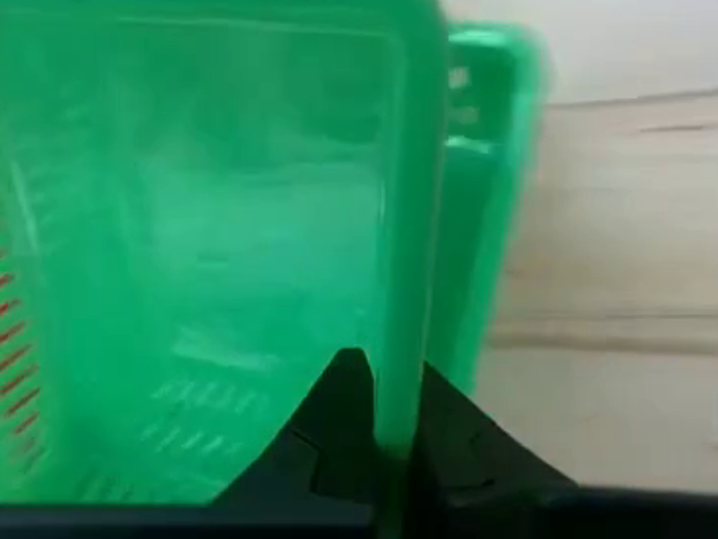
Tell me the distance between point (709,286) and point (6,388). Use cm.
The distance is about 20.2 cm.
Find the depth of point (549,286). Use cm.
20.3 cm or so.
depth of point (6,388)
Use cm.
Close to 17.1 cm.
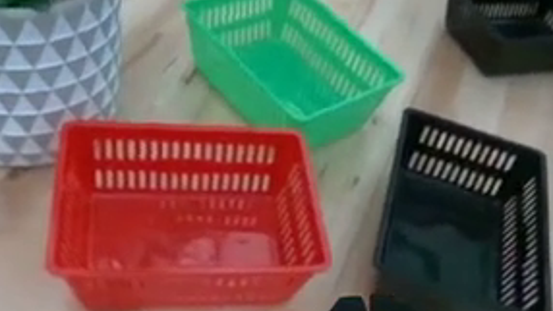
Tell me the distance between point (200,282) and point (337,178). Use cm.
The distance is about 16.9 cm.
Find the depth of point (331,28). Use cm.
53.7 cm or so.
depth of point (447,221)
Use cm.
Close to 47.0 cm.
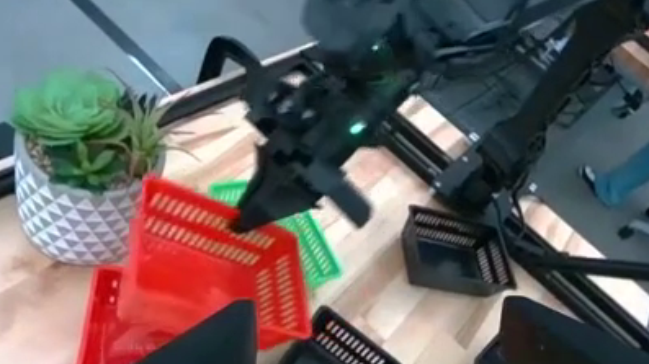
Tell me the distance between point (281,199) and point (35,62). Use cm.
The distance is about 181.9 cm.
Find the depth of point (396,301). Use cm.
68.7 cm or so.
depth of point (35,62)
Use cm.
Close to 191.3 cm.
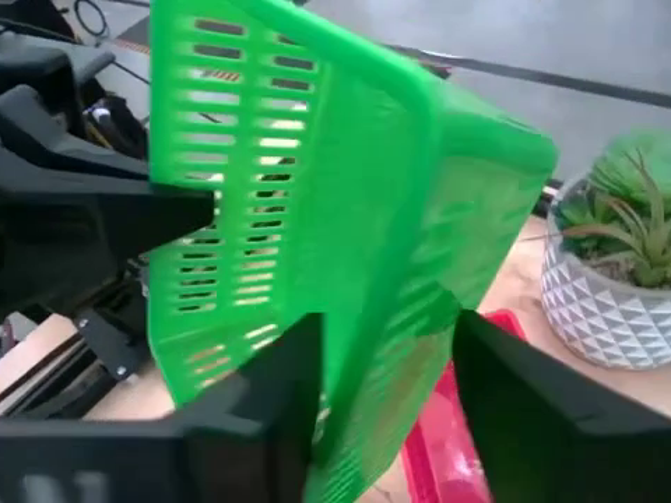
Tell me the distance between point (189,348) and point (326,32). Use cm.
The distance is about 14.9 cm.
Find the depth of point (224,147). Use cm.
16.1 cm or so.
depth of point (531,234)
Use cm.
Close to 48.7 cm.
